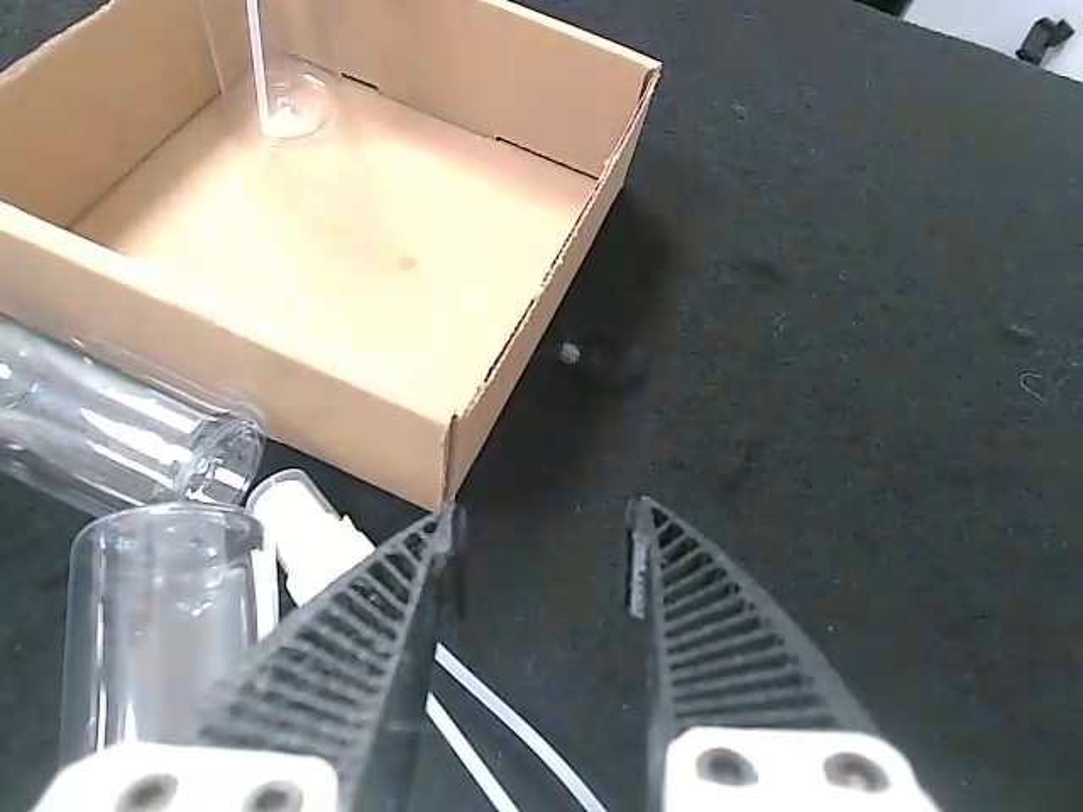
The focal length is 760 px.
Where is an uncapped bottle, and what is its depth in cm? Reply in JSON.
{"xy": [100, 433], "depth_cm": 21.0}
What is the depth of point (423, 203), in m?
0.30
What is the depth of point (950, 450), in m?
0.27
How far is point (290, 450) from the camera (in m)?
0.24
